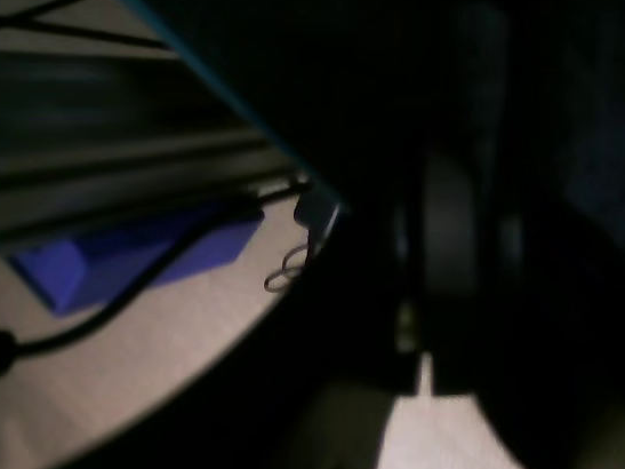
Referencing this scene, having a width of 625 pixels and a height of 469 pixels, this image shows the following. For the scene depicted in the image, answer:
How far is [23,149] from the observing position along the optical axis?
25.1 cm

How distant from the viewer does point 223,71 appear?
0.558 feet

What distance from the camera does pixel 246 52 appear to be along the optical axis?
165mm

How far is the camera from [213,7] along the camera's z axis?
0.167 metres

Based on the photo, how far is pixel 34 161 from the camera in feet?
0.836

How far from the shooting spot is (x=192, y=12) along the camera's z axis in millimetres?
171
